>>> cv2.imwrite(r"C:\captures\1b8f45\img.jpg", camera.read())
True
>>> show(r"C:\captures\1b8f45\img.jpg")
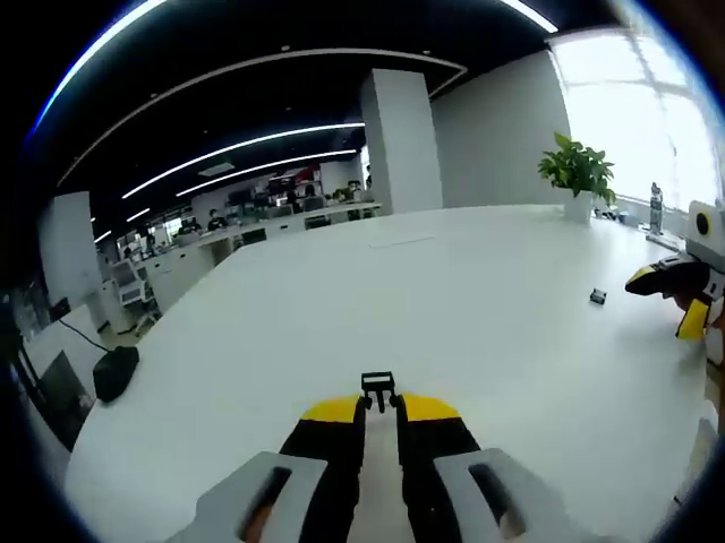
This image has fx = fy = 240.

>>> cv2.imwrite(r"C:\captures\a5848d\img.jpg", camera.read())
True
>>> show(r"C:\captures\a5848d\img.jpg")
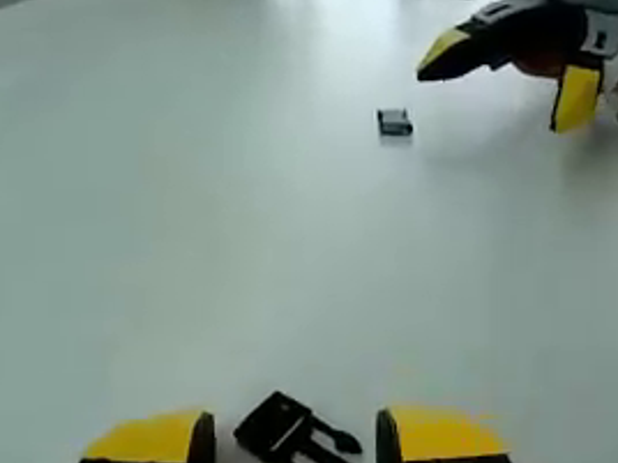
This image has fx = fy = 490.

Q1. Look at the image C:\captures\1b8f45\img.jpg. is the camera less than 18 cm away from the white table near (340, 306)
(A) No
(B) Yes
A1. (A)

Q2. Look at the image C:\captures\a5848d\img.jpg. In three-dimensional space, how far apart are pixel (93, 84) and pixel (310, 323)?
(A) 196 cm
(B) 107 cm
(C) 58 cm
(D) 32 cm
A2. (D)

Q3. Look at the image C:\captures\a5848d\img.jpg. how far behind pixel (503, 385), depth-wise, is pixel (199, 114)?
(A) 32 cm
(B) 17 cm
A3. (B)

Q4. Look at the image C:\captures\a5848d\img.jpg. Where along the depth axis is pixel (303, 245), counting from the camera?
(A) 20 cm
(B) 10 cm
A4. (A)

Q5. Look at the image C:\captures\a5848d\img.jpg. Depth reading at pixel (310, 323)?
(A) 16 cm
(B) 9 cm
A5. (A)

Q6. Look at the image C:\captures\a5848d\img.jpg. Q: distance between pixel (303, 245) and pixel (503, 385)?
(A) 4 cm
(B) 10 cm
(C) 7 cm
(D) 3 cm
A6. (B)

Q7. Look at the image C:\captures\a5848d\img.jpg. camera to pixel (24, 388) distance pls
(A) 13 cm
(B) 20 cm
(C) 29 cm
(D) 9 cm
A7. (A)

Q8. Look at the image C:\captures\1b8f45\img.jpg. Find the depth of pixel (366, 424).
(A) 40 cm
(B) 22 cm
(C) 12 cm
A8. (C)

